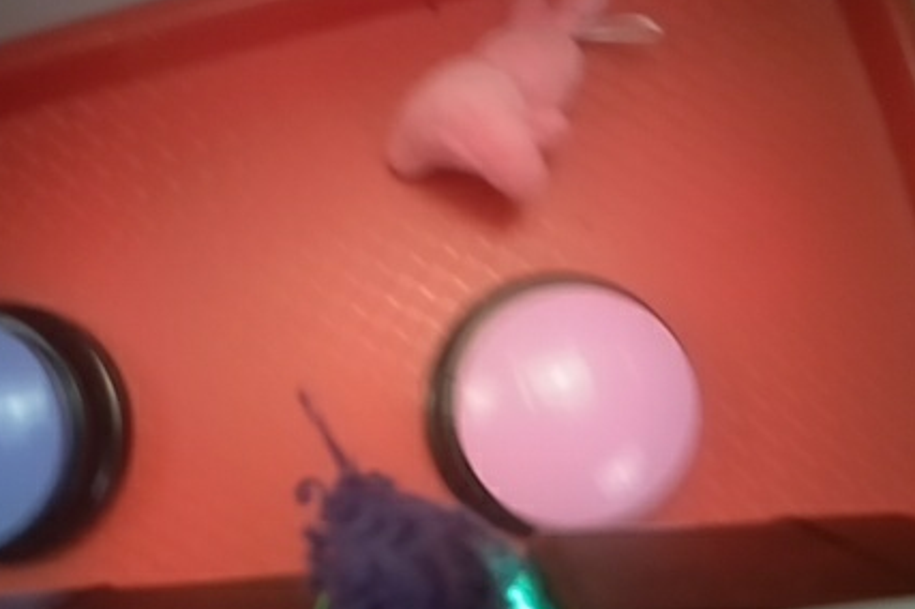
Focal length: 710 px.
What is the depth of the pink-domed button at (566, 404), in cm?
21.1
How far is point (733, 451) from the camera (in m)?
0.24
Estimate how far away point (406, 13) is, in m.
0.25
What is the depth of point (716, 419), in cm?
24.2
